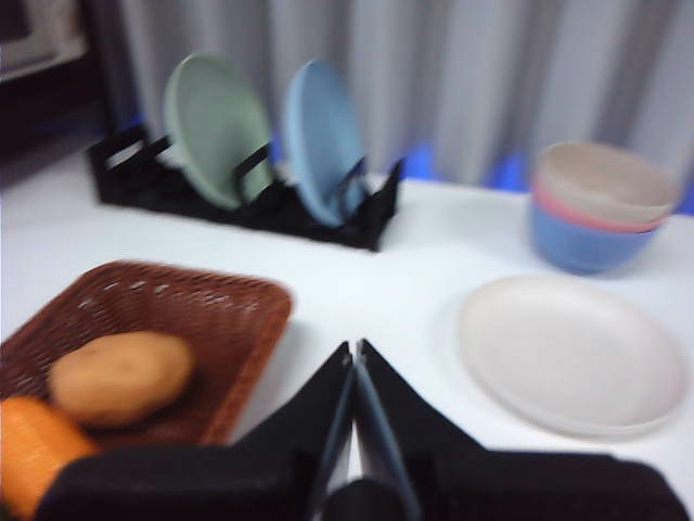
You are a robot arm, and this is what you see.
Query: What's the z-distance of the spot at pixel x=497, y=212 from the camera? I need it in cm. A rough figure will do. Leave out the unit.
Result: 74
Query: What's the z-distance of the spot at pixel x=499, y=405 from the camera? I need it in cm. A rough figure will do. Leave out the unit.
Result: 42
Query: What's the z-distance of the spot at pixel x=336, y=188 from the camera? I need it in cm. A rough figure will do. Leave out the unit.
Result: 66
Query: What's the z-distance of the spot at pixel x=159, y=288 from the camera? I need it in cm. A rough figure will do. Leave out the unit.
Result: 45
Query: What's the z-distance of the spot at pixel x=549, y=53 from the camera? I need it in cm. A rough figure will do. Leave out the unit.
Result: 69
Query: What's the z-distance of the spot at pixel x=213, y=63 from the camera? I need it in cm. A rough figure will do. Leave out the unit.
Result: 64
